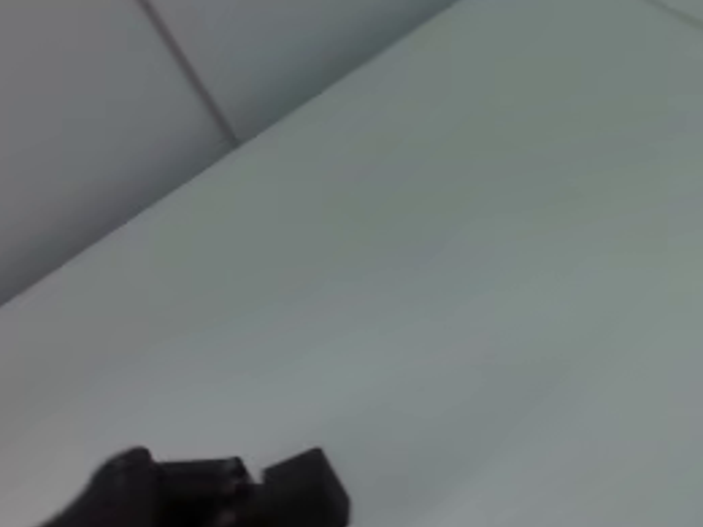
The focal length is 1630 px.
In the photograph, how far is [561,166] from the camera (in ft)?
2.324

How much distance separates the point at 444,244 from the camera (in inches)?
27.69

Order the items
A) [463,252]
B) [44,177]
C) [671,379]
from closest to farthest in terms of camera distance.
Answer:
1. [671,379]
2. [463,252]
3. [44,177]

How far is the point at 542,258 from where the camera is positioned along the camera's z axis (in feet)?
2.195

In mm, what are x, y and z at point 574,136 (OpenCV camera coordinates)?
(99, -56, 718)

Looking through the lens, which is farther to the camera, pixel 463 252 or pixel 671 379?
pixel 463 252

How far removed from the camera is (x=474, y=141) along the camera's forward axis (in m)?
0.748

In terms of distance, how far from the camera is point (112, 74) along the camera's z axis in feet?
2.652

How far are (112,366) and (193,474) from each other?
28.2 cm

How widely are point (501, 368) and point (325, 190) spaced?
175 millimetres

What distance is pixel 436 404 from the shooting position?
0.635 m

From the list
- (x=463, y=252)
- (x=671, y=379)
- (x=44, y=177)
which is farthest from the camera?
(x=44, y=177)

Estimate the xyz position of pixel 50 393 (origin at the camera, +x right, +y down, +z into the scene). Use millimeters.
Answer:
(-134, 58, 752)

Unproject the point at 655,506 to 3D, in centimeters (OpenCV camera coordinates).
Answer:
(10.3, 8.3, 54.9)

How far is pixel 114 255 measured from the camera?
810mm

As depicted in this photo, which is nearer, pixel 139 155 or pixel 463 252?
pixel 463 252

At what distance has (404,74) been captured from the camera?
2.678ft

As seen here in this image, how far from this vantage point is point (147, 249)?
802mm

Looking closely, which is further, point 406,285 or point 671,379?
point 406,285

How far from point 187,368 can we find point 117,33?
0.180 meters

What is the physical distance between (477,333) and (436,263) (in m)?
0.054

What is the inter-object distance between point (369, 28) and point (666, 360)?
12.65 inches

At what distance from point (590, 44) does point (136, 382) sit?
0.854ft
